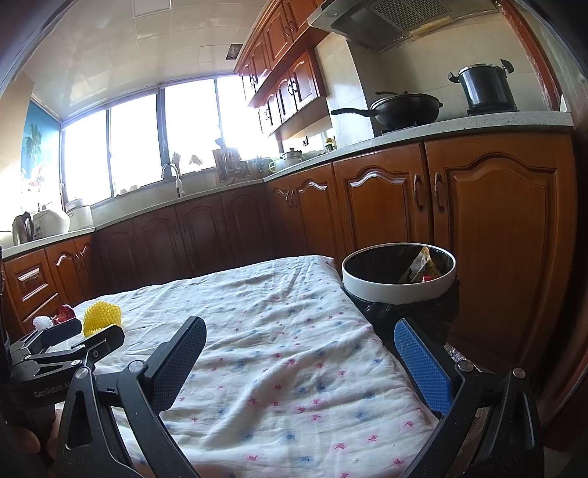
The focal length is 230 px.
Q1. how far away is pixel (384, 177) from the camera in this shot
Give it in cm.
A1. 67.4 cm.

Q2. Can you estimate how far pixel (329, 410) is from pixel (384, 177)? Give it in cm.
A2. 69.2 cm.

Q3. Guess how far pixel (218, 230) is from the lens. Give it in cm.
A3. 158.0 cm.

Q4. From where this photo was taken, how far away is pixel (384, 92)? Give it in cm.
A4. 76.9 cm.

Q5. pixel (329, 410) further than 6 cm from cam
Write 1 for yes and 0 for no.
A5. 1

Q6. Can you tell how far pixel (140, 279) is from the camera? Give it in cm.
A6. 136.1 cm.

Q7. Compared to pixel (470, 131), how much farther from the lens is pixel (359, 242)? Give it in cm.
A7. 54.5 cm.

